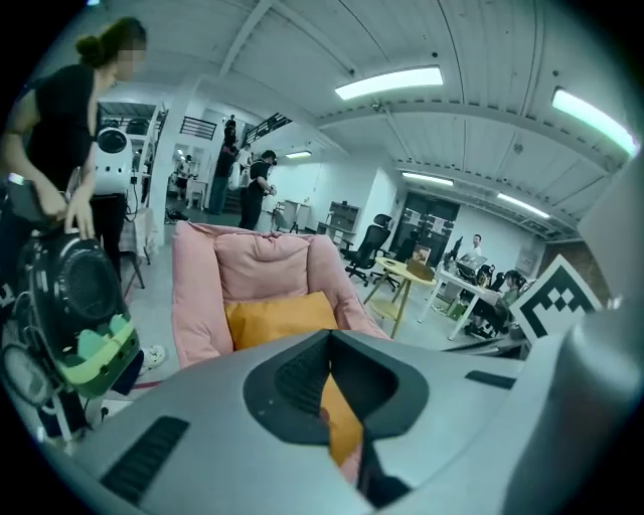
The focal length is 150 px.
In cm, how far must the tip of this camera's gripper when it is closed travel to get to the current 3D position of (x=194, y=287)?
34.6

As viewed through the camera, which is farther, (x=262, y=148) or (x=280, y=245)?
(x=262, y=148)

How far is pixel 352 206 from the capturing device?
10.706 ft

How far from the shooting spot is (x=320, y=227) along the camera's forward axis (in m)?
3.574

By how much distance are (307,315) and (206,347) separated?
0.945 ft

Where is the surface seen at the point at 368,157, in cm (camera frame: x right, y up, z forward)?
(96.8, 228.5, 301.7)

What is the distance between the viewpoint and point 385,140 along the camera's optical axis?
2509 mm

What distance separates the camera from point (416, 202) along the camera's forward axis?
4.221 m

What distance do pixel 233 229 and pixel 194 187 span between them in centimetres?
452.3

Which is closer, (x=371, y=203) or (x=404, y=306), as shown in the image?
(x=404, y=306)

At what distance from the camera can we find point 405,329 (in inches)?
60.49

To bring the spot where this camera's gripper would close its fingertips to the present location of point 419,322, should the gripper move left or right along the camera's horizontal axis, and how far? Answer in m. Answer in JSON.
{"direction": "right", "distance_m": 1.220}

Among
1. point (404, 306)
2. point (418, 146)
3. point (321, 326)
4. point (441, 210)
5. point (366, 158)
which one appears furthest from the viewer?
point (441, 210)

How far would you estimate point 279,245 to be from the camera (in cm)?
52.0

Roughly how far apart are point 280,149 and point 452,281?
5.590 meters

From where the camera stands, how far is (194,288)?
0.274m

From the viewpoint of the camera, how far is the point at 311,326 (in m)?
0.424

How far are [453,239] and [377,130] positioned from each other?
3.567 meters

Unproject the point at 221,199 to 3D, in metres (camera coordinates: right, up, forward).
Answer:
(-2.459, 1.365, 3.030)

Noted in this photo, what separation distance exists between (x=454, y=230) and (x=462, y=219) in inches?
16.02

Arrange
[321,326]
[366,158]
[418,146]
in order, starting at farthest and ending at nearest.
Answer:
[366,158]
[418,146]
[321,326]

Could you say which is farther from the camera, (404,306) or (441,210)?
(441,210)

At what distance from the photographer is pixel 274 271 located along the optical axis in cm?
50.3

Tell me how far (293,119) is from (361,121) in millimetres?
1263

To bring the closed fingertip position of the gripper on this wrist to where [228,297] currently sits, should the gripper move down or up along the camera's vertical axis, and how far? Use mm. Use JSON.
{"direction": "down", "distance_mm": 67}

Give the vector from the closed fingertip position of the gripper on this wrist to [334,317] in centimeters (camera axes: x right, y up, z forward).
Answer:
(2.5, -18.4, 46.3)

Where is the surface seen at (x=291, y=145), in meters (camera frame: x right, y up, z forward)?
(-1.059, 3.408, 3.917)
